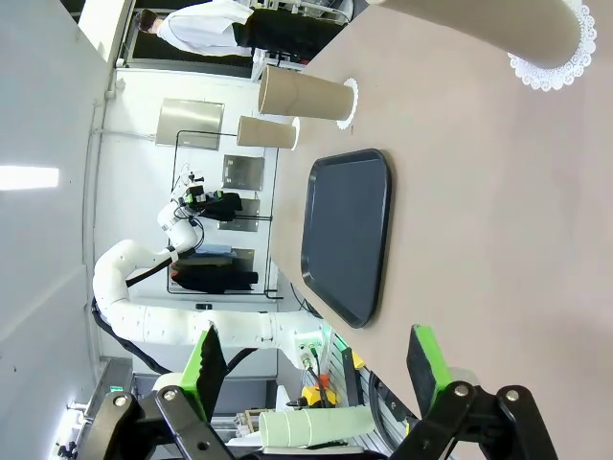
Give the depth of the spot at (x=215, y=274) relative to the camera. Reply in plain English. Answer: In this image, the depth of the spot at (x=215, y=274) is roughly 3.899 meters.
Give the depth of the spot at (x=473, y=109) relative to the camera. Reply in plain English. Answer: In this image, the depth of the spot at (x=473, y=109) is roughly 0.297 meters.
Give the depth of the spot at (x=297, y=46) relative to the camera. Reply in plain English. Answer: In this image, the depth of the spot at (x=297, y=46) is roughly 2.196 meters.
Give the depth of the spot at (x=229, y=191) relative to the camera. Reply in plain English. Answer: In this image, the depth of the spot at (x=229, y=191) is roughly 4.112 meters.
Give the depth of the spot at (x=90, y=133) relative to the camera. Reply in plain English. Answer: In this image, the depth of the spot at (x=90, y=133) is roughly 3.317 meters.
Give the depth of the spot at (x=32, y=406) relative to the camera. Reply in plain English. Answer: In this image, the depth of the spot at (x=32, y=406) is roughly 1.887 meters.
